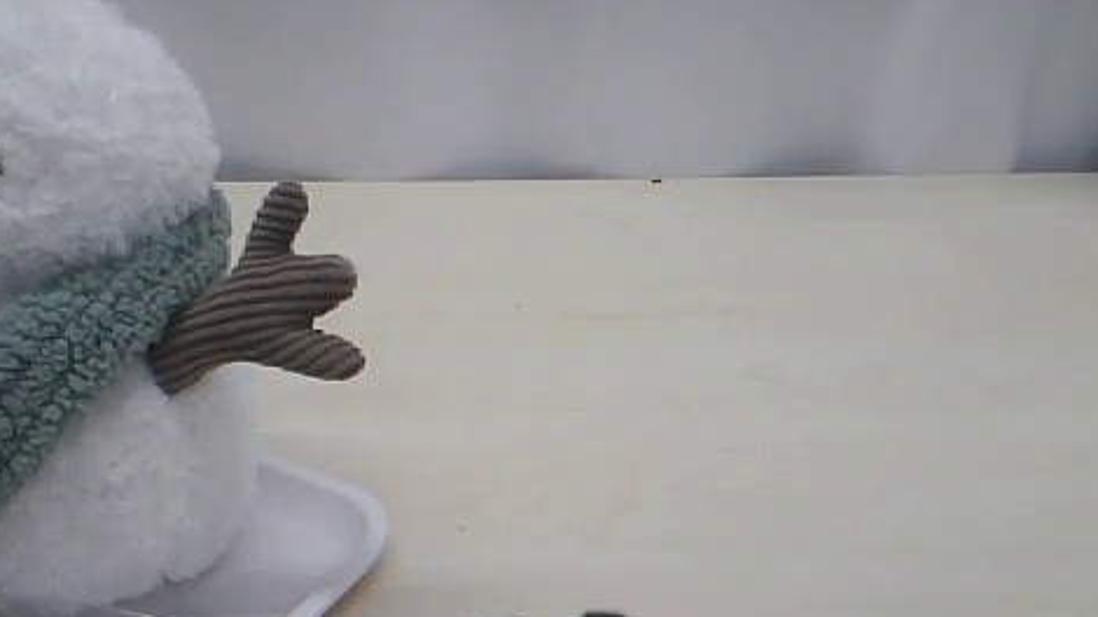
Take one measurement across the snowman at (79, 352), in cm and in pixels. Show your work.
True span ≈ 18.7 cm
Edges: (61, 616), (105, 5)
Apparent span = √((105 − 61)² + (616 − 5)²) = 613 px
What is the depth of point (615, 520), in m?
0.44
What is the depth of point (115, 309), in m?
0.32
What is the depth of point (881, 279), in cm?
61.1
